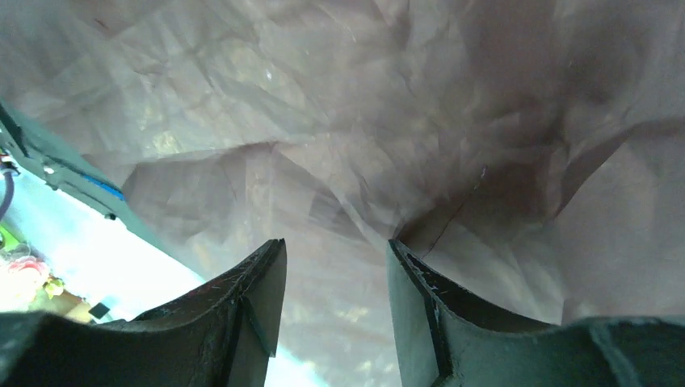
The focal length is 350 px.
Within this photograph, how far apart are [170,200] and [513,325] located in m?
0.23

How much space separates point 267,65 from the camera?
137 mm

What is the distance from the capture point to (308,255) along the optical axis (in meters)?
0.19

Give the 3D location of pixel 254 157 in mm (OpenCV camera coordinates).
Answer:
(-43, -19, 172)

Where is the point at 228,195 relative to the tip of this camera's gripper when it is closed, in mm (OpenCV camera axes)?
(-63, -21, 54)

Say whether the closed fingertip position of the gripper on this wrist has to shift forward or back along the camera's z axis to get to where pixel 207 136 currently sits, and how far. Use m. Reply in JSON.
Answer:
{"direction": "forward", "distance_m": 0.030}

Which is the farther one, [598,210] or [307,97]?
[307,97]

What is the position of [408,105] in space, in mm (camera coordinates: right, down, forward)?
(22, -31, 118)

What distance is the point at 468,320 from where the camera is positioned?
0.07 metres

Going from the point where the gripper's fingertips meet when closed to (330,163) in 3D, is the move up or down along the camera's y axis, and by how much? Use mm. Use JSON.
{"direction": "up", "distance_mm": 34}

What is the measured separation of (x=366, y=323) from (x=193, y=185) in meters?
0.13

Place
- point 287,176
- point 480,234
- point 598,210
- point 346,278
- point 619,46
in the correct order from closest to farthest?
point 619,46, point 598,210, point 480,234, point 287,176, point 346,278

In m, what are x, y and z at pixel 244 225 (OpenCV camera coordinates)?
(-0.059, 0.018, 0.211)

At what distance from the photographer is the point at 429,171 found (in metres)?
0.13

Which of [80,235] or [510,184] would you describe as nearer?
[510,184]

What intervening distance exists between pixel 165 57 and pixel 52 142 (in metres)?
0.20

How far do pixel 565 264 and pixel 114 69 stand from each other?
9.12 inches

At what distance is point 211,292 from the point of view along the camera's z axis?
86 mm

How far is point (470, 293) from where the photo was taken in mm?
87

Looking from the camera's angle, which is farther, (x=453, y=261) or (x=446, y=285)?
(x=453, y=261)

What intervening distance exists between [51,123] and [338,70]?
26.1cm

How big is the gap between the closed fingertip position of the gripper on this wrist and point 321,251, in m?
0.04

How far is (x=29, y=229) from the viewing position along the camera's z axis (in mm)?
547

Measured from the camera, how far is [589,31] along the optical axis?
3.31 inches

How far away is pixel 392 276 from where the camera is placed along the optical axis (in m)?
0.13

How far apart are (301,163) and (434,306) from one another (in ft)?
0.32

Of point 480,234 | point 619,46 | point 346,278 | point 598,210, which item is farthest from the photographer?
point 346,278
